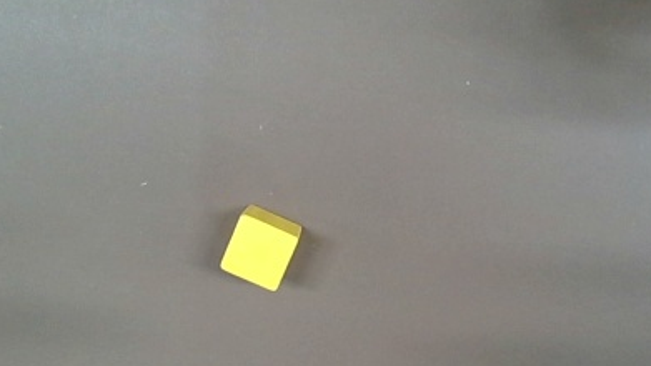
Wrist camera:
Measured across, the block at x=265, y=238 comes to 0.050 m.
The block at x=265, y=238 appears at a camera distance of 0.513 m.
